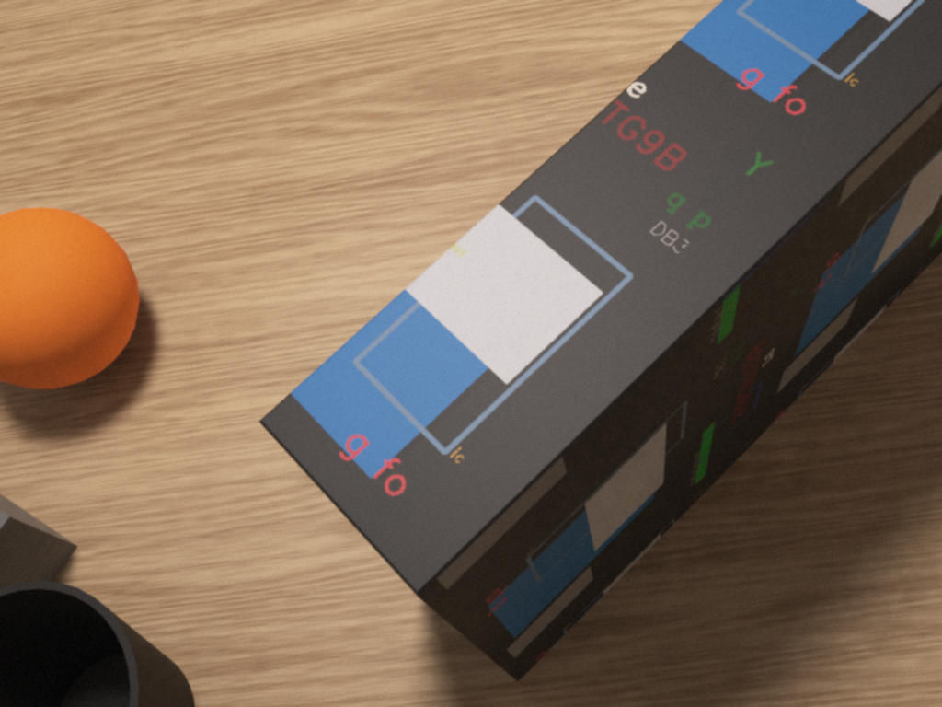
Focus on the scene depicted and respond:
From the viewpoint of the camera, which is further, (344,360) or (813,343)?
(813,343)

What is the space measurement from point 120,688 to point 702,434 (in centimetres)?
26.9

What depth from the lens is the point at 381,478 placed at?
247 millimetres

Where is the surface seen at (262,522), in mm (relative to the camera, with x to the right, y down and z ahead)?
(-92, 75, 463)

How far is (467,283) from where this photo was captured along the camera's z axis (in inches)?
10.38

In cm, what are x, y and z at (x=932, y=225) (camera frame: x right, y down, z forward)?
(17.5, -4.9, 39.6)

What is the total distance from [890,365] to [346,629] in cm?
25.7

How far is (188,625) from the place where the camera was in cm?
45.0

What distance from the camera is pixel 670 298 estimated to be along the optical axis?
253 mm

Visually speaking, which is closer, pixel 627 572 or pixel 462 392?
pixel 462 392

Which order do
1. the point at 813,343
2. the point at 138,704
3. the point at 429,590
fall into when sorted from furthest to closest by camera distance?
the point at 813,343 > the point at 138,704 > the point at 429,590

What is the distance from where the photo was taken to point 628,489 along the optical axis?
0.322m

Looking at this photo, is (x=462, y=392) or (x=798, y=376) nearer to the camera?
(x=462, y=392)

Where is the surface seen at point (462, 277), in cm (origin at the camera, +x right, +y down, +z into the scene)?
(-0.2, -1.9, 26.4)

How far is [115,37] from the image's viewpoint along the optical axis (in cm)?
58.7

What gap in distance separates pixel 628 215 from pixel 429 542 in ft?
0.314

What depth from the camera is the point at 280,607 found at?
447 millimetres

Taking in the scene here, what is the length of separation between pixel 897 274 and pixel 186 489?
0.319 meters

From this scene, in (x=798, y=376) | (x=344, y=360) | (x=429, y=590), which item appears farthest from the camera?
(x=798, y=376)

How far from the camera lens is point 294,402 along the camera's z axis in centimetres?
25.8

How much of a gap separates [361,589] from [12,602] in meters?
0.137

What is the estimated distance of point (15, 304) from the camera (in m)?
0.440

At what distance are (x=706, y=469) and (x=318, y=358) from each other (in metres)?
0.189
